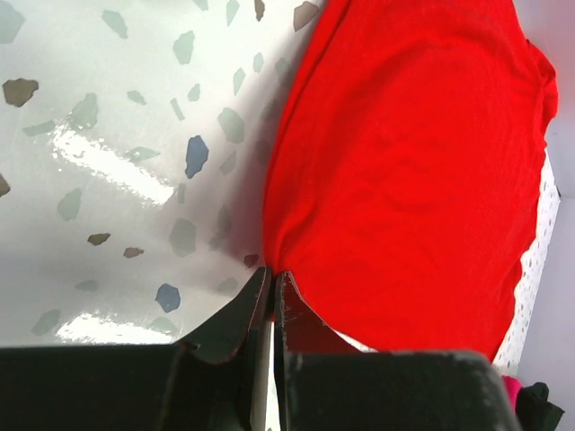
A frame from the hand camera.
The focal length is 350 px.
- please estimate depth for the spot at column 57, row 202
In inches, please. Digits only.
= 5.5
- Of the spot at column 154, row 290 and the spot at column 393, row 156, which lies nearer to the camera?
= spot at column 154, row 290
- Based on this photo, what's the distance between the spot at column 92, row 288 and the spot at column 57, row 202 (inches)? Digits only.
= 1.6
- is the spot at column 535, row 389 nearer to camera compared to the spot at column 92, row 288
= no
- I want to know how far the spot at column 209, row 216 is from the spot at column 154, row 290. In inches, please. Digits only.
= 1.8
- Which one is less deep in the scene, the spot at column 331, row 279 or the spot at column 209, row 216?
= spot at column 209, row 216
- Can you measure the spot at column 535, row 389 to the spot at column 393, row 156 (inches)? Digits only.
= 24.5
